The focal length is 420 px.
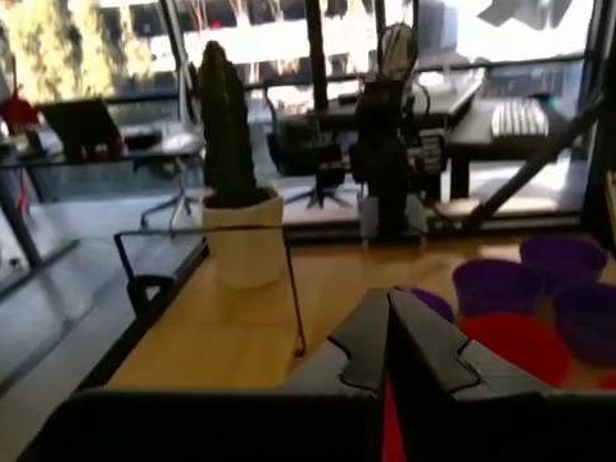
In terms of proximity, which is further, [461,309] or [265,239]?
[265,239]

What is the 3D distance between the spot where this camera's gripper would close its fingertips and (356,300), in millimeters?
520

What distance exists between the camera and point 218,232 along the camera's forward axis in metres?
0.66

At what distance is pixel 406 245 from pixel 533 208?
10.44 inches

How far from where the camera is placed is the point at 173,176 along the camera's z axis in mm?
3125

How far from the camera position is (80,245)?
116.12 inches

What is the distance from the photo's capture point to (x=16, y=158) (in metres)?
2.11

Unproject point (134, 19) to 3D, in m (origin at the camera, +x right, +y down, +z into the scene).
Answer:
(-1.231, -1.504, 3.087)

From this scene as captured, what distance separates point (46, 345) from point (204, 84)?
1889mm

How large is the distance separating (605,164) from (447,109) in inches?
20.22

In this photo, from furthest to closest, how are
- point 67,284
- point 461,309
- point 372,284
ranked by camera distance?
point 67,284, point 372,284, point 461,309

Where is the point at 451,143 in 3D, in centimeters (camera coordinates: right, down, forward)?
(38.1, -23.4, 107.5)

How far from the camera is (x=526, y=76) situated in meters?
2.78

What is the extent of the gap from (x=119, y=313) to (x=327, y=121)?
1532 mm

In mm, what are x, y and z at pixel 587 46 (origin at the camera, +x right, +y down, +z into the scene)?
(1910, -1266, 2662)

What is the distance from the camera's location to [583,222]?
0.69 meters

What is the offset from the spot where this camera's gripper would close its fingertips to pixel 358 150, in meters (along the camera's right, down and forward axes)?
(0.052, -0.135, 0.483)

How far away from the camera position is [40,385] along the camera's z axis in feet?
5.76

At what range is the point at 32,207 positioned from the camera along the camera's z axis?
12.139 ft

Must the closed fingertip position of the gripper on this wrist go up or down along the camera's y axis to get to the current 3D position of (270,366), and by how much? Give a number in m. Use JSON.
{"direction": "down", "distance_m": 0.129}

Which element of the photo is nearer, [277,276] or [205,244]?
[277,276]

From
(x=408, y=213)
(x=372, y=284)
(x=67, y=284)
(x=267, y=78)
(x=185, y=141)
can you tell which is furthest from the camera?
(x=267, y=78)

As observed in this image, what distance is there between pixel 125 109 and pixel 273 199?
10.201 ft

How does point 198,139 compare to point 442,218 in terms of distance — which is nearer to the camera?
point 442,218

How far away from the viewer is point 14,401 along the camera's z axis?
170.0cm

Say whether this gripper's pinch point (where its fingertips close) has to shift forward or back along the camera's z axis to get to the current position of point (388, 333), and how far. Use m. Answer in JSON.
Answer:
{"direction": "back", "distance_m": 0.028}

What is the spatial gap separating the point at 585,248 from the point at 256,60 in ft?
9.74
